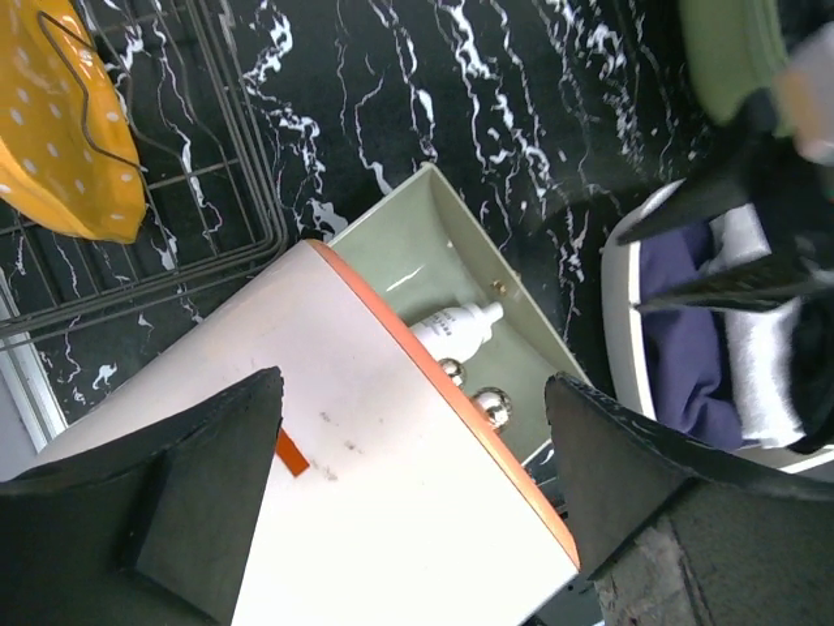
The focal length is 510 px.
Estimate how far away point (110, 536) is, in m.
0.067
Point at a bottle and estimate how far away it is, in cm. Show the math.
Location: (452, 333)
Opposite edges: (451, 308), (476, 353)
Span in pixels = √((476 - 451)² + (353 - 308)²) = 51 px
Physical span ≈ 4.0 cm
Distance = focal length × physical span / span in pixels = 510 × 4.0 / 51 = 40.0 cm
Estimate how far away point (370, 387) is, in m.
0.189
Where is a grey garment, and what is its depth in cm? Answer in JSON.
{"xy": [757, 335], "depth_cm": 40.9}
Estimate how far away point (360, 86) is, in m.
0.414
